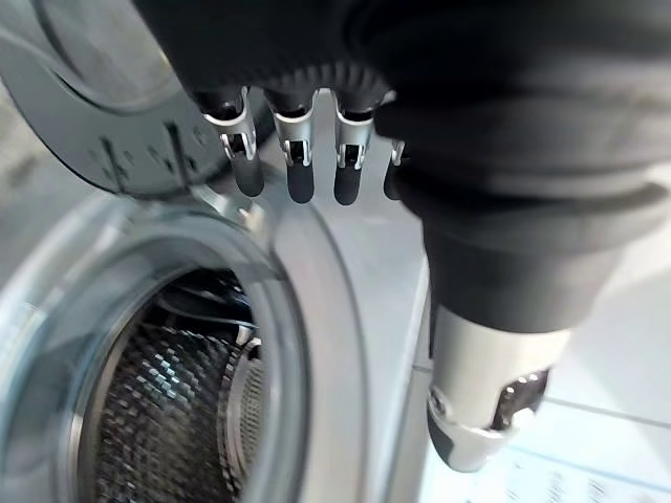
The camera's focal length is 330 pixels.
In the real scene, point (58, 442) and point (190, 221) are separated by 10.6 inches, point to point.
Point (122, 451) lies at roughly 18.7 inches from the camera.
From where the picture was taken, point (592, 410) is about 5.3 inches away.
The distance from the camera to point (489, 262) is 2.4 inches.
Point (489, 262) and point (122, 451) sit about 23.7 inches from each other.
